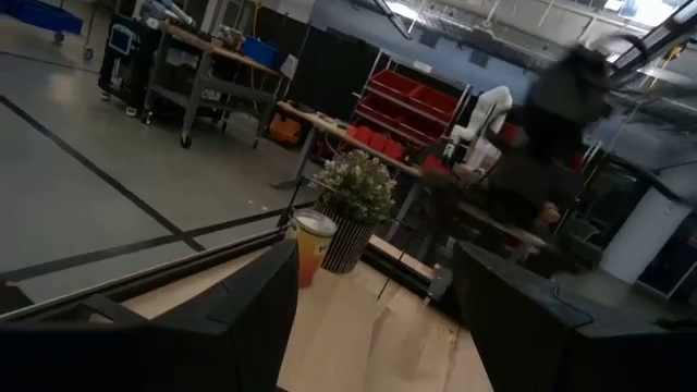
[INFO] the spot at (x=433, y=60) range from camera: 4.27 m.
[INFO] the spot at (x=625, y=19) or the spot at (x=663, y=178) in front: The spot at (x=625, y=19).
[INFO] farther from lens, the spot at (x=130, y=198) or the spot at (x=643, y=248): The spot at (x=643, y=248).
